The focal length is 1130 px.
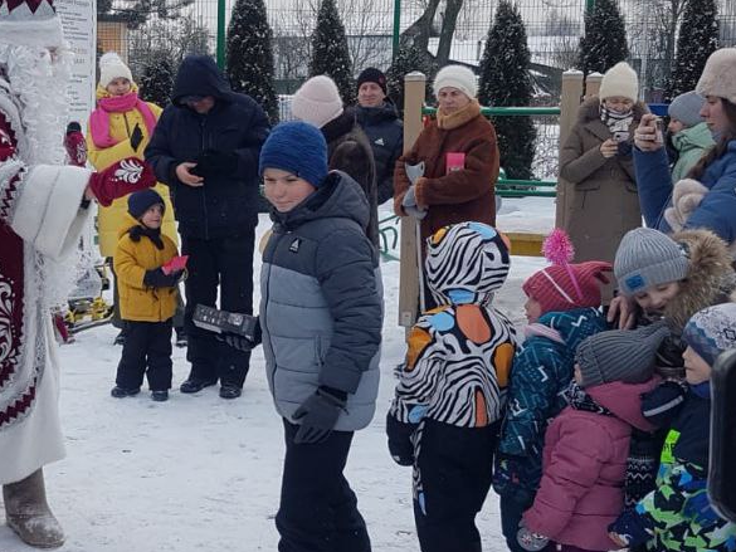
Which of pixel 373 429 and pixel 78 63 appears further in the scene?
pixel 78 63

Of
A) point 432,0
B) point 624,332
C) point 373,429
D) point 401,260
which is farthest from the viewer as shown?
point 432,0

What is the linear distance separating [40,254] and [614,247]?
13.7 feet

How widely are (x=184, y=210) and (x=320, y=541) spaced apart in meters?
3.43

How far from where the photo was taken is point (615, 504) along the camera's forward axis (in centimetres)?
365

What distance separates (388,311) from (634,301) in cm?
559

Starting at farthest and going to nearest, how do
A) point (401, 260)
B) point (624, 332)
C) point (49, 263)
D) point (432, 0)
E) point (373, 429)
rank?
point (432, 0) > point (401, 260) > point (373, 429) > point (49, 263) > point (624, 332)

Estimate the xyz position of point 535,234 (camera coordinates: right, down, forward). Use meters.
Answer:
(1.24, -0.31, 8.90)

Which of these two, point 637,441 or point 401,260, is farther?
point 401,260

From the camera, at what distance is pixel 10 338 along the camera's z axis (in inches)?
166

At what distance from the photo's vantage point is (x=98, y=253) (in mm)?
9494

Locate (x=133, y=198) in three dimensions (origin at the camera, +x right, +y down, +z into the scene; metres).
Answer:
(-1.34, -0.45, 6.39)

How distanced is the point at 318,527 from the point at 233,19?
13.5 m

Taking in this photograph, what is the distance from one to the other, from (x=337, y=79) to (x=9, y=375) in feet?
42.3

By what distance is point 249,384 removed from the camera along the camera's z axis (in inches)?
283

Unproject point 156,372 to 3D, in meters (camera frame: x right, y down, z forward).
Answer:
(-1.27, 0.58, 6.67)

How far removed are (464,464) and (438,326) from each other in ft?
1.55

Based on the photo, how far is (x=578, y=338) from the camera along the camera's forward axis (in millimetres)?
3870

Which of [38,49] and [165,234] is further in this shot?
[165,234]

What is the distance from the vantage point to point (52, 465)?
5414 mm

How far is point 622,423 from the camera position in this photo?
365 cm

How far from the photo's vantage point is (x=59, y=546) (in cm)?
436

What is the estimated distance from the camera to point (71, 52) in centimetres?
441
